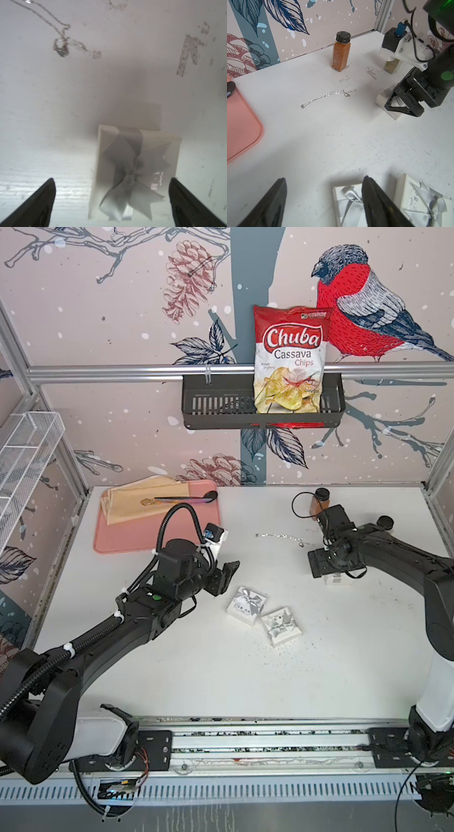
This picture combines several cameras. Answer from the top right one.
From the viewpoint of this photo, the orange spice bottle at (340, 53) is thirty-nine centimetres away.
Comparing point (259, 79) and point (306, 181), the more distant object is point (259, 79).
Point (264, 80) has a depth from the camera of thirty-seven centimetres.
